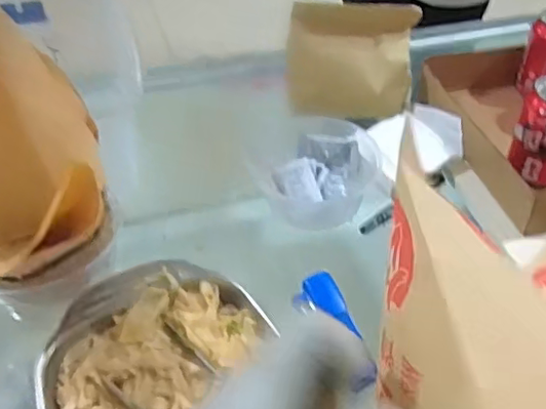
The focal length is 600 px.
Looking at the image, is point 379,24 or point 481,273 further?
point 379,24

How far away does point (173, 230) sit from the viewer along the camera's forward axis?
981mm

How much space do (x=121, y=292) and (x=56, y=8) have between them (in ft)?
1.483

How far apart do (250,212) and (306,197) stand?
1.115 feet

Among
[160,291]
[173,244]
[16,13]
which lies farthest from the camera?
[173,244]

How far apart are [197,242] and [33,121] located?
490mm

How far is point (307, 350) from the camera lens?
0.282 meters

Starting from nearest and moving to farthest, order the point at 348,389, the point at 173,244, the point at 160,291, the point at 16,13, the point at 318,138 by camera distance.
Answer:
the point at 348,389
the point at 160,291
the point at 318,138
the point at 16,13
the point at 173,244

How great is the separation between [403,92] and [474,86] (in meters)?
0.146

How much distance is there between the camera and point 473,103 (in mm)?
800

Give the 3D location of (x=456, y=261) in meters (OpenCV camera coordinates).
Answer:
(0.090, 0.028, 0.289)

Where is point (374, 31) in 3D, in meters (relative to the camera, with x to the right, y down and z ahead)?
(0.126, -0.215, 0.731)

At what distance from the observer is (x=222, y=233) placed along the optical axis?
39.36 inches

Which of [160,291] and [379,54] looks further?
[379,54]

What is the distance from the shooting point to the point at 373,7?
72.5 cm

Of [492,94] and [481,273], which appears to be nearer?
[481,273]

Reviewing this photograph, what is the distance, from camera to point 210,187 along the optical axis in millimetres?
973

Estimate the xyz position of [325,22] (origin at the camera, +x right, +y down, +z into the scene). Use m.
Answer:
(0.065, -0.222, 0.723)

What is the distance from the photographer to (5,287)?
498 mm

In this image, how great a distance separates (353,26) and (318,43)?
48 mm

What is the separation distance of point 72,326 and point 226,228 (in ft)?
1.634

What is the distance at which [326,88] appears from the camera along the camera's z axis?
74.8 centimetres

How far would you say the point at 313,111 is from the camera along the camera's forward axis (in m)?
0.759
